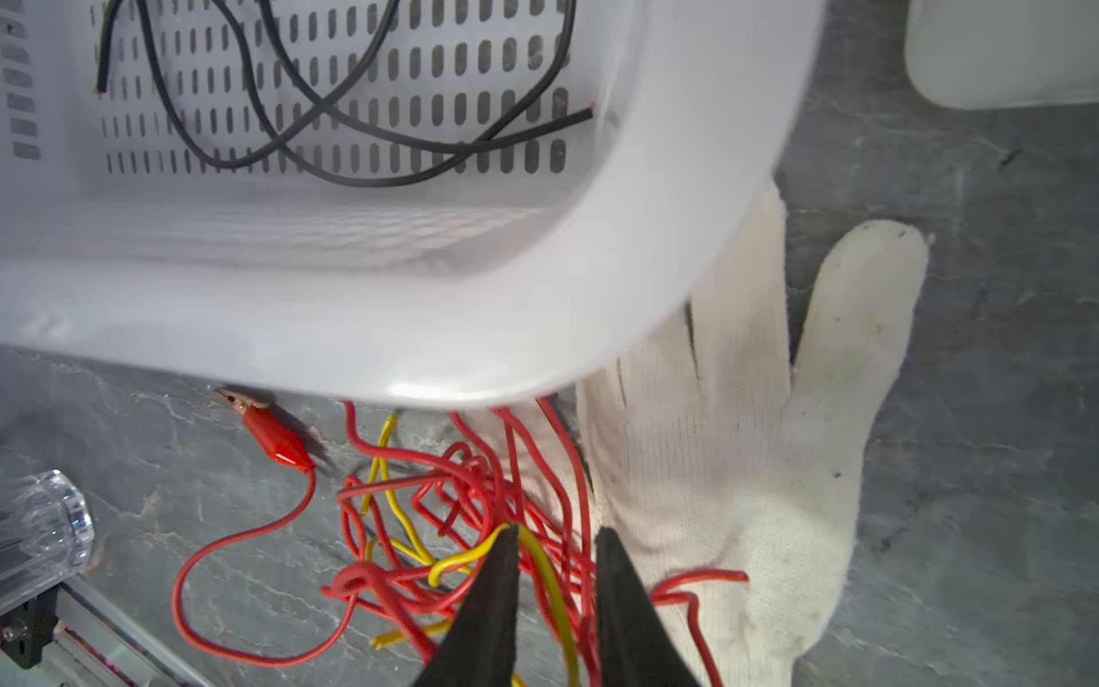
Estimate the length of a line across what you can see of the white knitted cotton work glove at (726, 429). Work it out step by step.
Physical span ≈ 9.2 cm
Edges: (578, 390), (861, 465)
Span in the image = √((861 - 578)² + (465 - 390)²) = 293 px
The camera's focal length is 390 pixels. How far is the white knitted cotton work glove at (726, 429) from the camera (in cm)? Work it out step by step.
Distance = focal length × physical span / span in the image = 390 × 9.2 / 293 = 12.2 cm
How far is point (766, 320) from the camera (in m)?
0.122
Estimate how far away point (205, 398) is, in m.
0.204
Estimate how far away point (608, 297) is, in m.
0.037
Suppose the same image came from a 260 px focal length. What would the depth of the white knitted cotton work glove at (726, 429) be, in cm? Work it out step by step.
Distance = focal length × physical span / span in the image = 260 × 9.2 / 293 = 8.2 cm
